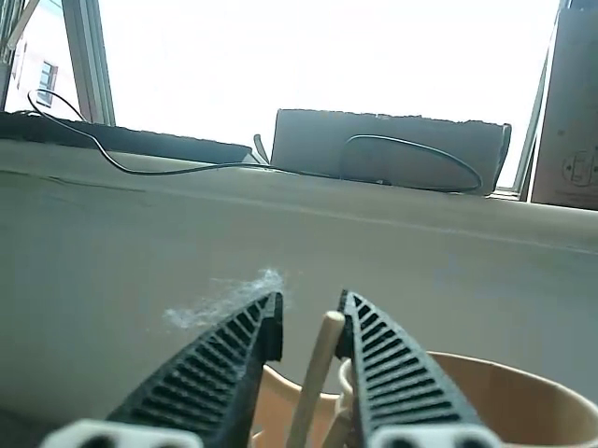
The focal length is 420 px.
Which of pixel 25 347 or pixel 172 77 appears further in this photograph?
pixel 172 77

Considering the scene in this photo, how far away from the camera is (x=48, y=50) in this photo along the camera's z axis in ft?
2.367

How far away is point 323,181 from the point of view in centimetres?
33.8

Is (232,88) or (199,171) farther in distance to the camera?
(232,88)

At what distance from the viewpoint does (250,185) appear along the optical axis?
1.146 feet

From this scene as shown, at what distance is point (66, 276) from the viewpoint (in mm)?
419

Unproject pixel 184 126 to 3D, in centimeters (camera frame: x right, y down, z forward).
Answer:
(-24.2, -19.0, 81.4)

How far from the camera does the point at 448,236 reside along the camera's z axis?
0.323 m

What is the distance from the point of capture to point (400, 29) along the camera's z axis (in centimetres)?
65.9

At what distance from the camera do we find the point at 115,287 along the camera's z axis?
407 mm

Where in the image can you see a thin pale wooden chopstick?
(318, 364)

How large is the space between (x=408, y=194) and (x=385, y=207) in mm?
20

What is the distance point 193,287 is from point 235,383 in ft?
1.029

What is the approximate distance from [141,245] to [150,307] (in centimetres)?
5.9

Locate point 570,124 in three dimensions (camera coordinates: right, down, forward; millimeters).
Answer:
(226, -87, 366)

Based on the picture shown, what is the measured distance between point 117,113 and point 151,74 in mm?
120

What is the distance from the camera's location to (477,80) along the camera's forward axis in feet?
2.161

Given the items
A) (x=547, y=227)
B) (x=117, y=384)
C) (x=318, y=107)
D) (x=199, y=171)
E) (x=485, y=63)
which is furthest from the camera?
(x=318, y=107)
